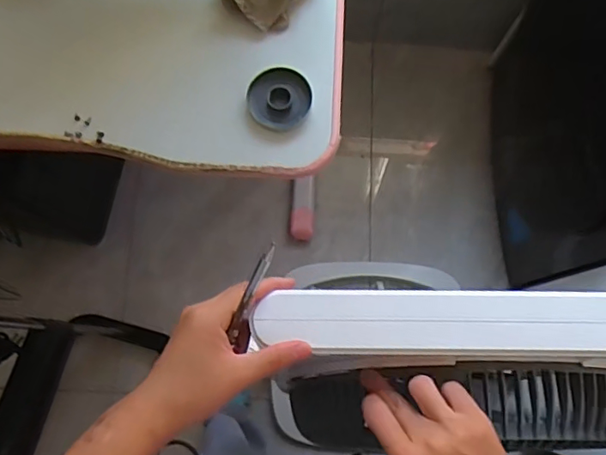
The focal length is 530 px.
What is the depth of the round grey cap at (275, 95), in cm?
66.9
